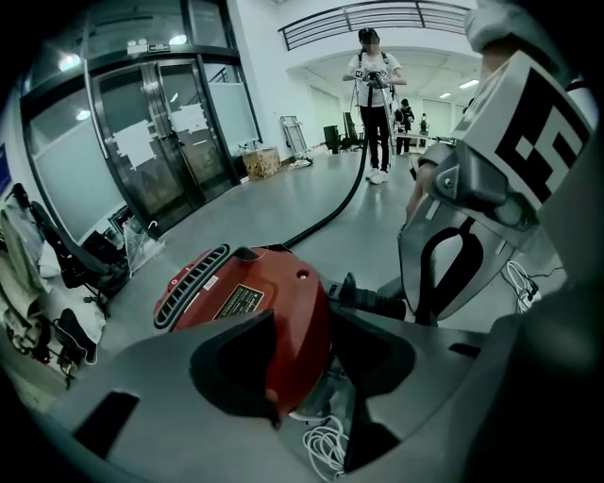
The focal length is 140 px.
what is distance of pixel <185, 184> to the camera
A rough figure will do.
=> 1.6 m
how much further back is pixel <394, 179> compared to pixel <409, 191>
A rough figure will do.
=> 0.3 m
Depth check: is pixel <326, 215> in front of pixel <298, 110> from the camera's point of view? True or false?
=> true
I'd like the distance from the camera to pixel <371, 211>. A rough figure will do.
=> 1.0 m
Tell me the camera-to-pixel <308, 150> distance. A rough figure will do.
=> 3.1 m
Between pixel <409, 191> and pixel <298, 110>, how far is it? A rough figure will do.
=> 3.4 m
